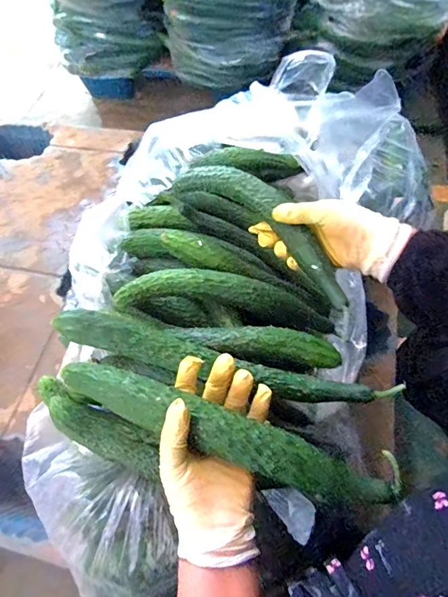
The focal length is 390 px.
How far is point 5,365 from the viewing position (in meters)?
0.785

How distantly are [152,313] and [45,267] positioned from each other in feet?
1.505

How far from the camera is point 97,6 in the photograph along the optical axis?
108.2cm

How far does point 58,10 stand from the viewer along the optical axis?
3.822 feet

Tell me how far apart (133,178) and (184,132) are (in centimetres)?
12.2

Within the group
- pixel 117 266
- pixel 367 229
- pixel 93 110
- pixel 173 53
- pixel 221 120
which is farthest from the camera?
pixel 93 110

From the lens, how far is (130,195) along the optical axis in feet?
1.872

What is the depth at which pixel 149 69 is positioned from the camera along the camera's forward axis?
4.032 feet

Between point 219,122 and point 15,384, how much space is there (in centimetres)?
62.2

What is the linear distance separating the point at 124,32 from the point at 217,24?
13.22 inches

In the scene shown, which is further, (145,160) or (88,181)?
(88,181)

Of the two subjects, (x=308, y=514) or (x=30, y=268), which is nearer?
(x=308, y=514)

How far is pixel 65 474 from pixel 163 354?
0.177 metres

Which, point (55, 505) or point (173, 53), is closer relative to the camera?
point (55, 505)

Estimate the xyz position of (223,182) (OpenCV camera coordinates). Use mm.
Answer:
(0, -149, 503)

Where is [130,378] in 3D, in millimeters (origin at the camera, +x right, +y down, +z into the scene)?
(-87, 74, 366)

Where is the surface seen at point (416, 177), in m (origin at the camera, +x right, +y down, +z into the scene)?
(0.362, -0.227, 0.739)

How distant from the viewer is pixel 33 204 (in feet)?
3.312

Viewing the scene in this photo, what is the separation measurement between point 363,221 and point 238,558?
0.342 metres

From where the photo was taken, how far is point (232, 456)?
0.341 meters

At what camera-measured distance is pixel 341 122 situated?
688 millimetres

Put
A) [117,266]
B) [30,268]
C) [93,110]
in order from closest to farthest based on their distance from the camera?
[117,266], [30,268], [93,110]

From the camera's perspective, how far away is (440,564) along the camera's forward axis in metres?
0.227
